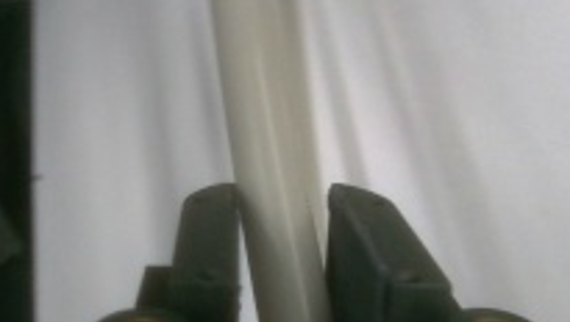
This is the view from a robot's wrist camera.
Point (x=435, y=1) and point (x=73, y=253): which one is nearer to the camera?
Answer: point (x=73, y=253)
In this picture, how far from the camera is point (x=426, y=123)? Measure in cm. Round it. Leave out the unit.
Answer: 25
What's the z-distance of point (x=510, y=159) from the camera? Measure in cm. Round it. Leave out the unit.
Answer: 24
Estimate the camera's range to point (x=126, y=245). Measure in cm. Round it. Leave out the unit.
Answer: 23
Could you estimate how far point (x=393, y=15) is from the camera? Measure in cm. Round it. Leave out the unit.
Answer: 27
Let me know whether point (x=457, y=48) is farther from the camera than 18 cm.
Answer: yes
